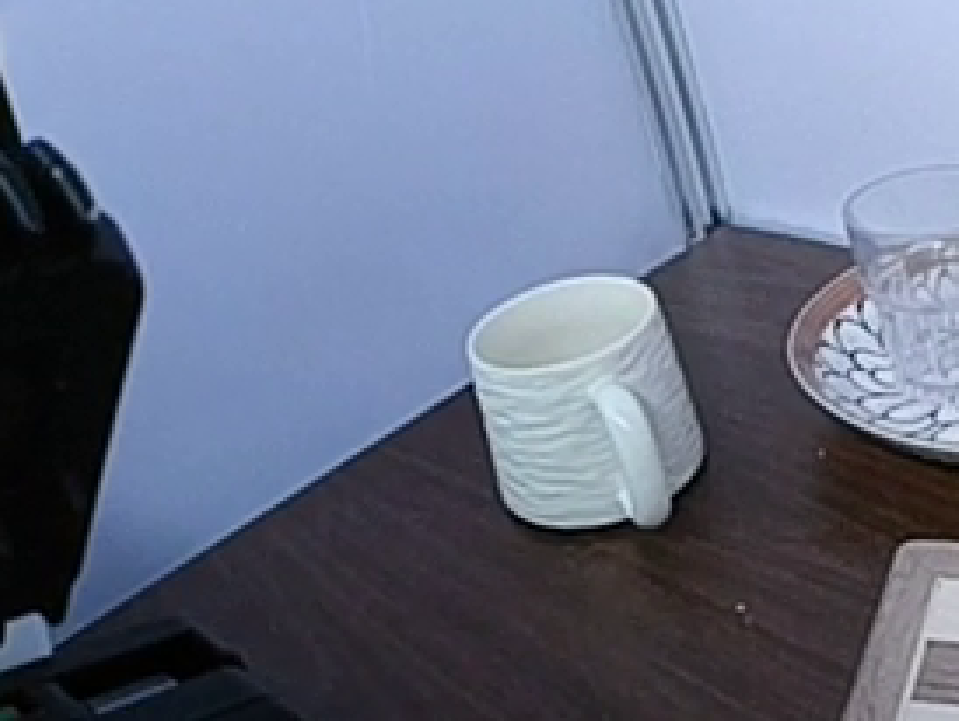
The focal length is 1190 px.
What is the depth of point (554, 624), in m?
0.494
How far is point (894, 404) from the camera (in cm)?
51.4
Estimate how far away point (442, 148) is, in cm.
71.2
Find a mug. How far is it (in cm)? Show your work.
Location: (575, 369)
Edges: (488, 432), (682, 385)
Span in pixels = √((682 − 488)² + (432 − 385)²) = 200 px
Physical span ≈ 9.0 cm
Depth = focal length × physical span ÷ span in pixels = 1190 × 9.0 ÷ 200 = 53.5 cm
